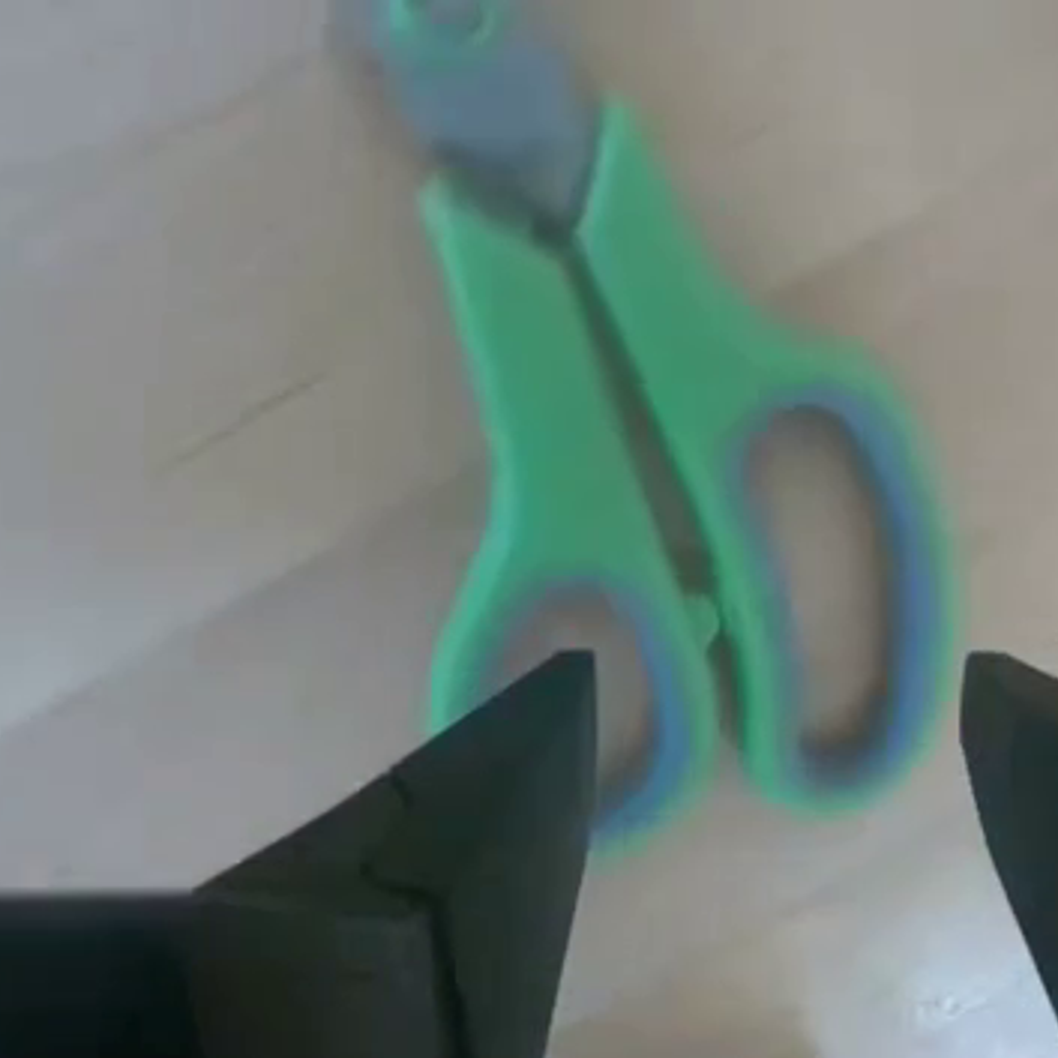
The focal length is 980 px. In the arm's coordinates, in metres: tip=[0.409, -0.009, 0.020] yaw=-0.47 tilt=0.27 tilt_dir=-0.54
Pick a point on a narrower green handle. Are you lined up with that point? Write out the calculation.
Narrower green handle: pixel (567, 529)
Going straight down, the gripper lands at: (705, 630)
Offset right in the image ≈ -0.017 m
Offset up in the image ≈ 0.016 m
Image right, in the arm's axes = (cos(yaw), sin(yaw)) = (cos(-0.47), sin(-0.47)) = (0.892, -0.453)
Image up, in the arm's axes = (-sin(yaw), cos(yaw)) = (0.453, 0.892)
Move = offset right × image right + offset up × image up = -0.017 × (0.892, -0.453) + 0.016 × (0.453, 0.892) = (-0.008, 0.022) m
Goal = tip + move = (0.409, -0.009) + (-0.008, 0.022) = (0.401, 0.013) m
Distance to move = √((-0.008)² + 0.022²) = 0.023 m
Lined up (within 0.02 m)? 0.023 ≥ 0.02, so no
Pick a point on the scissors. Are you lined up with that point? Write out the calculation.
Scissors: pixel (561, 235)
Going straight down, the gripper lands at: (705, 630)
Offset right in the image ≈ -0.017 m
Offset up in the image ≈ 0.050 m
Image right, in the arm's axes = (cos(yaw), sin(yaw)) = (cos(-0.47), sin(-0.47)) = (0.892, -0.453)
Image up, in the arm's axes = (-sin(yaw), cos(yaw)) = (0.453, 0.892)
Move = offset right × image right + offset up × image up = -0.017 × (0.892, -0.453) + 0.050 × (0.453, 0.892) = (0.007, 0.052) m
Goal = tip + move = (0.409, -0.009) + (0.007, 0.052) = (0.416, 0.043) m
Distance to move = √(0.007² + 0.052²) = 0.052 m
Lined up (within 0.02 m)? 0.052 ≥ 0.02, so no
